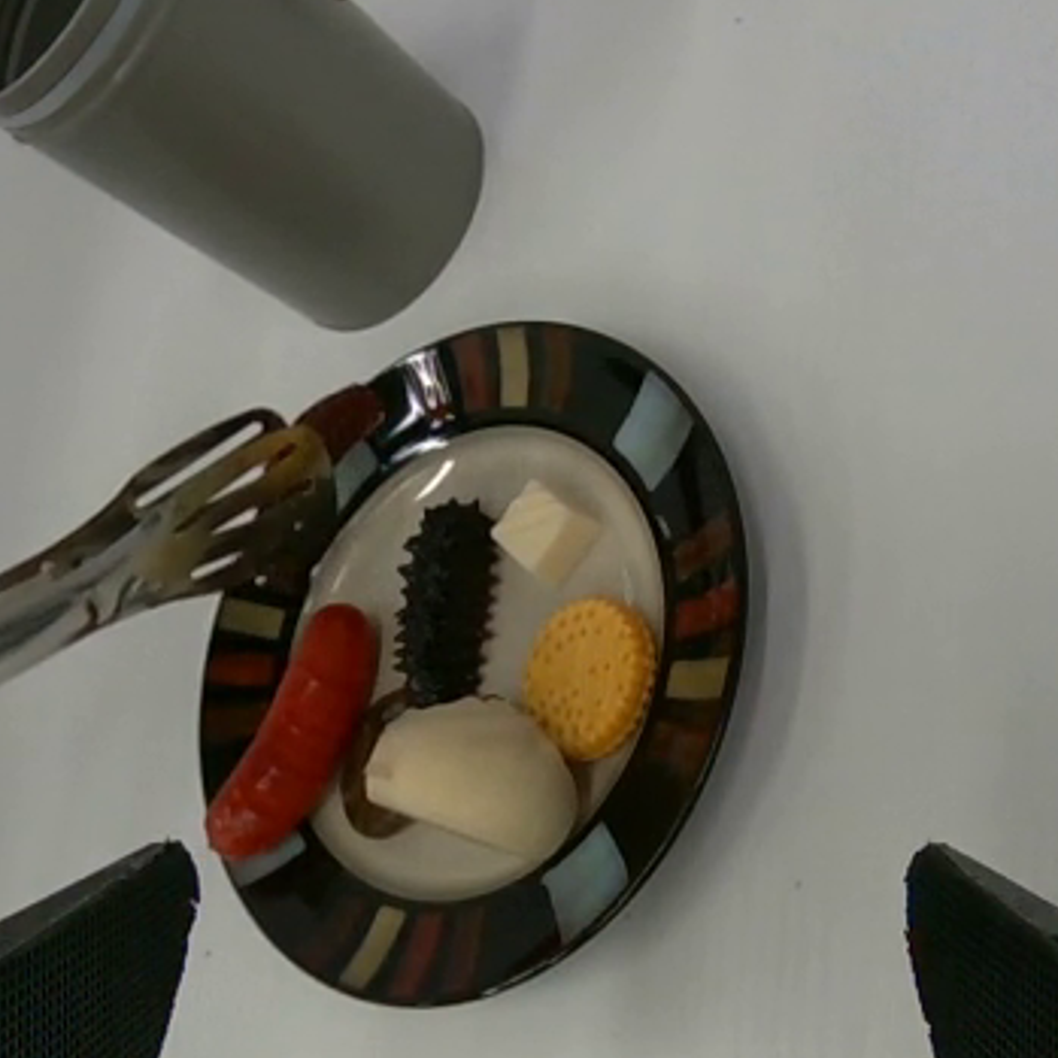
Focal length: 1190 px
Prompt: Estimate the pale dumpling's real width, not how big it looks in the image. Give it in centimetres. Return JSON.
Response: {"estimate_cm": 5.6}

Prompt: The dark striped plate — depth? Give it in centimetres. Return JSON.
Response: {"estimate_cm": 39.3}

